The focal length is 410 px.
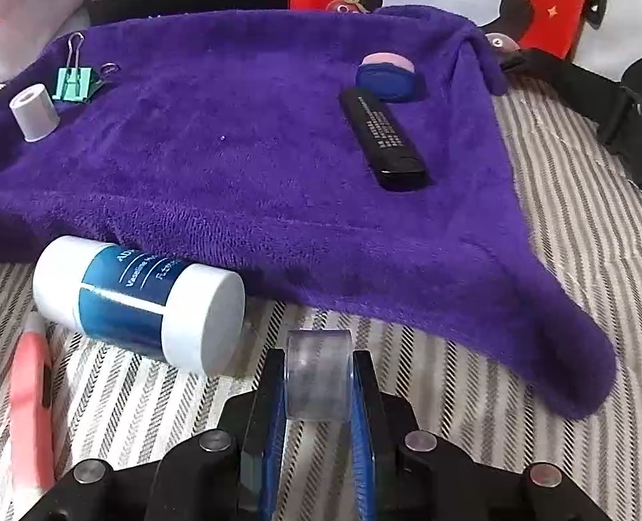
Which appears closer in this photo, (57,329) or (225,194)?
(57,329)

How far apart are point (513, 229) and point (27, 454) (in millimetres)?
183

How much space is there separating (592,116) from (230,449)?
1.012ft

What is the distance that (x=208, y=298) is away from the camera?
0.12m

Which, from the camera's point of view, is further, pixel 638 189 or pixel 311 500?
pixel 638 189

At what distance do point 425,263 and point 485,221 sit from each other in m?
0.03

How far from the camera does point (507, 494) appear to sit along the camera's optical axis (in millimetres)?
64

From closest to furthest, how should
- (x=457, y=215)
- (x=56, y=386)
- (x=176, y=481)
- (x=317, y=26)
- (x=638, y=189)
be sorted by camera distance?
1. (x=176, y=481)
2. (x=56, y=386)
3. (x=457, y=215)
4. (x=638, y=189)
5. (x=317, y=26)

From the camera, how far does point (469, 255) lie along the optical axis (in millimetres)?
118

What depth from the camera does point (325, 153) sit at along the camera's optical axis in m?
0.20

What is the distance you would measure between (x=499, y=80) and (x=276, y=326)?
0.725 feet

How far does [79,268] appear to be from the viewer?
0.399ft

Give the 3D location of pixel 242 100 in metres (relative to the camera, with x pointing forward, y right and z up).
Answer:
(0.234, -0.048, 0.098)

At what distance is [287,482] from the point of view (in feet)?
0.37

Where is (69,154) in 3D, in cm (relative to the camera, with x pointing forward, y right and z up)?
(21.1, -15.4, 6.5)

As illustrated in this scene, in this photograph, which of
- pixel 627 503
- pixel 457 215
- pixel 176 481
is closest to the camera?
pixel 176 481

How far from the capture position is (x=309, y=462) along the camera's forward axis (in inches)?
4.62

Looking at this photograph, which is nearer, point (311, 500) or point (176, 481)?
point (176, 481)

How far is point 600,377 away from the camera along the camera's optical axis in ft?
0.37

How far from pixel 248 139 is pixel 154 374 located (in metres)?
0.13

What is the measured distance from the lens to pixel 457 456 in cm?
7.0

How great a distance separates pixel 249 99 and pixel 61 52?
194 mm

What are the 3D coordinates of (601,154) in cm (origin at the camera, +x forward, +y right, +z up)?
(21.6, 18.5, 7.0)
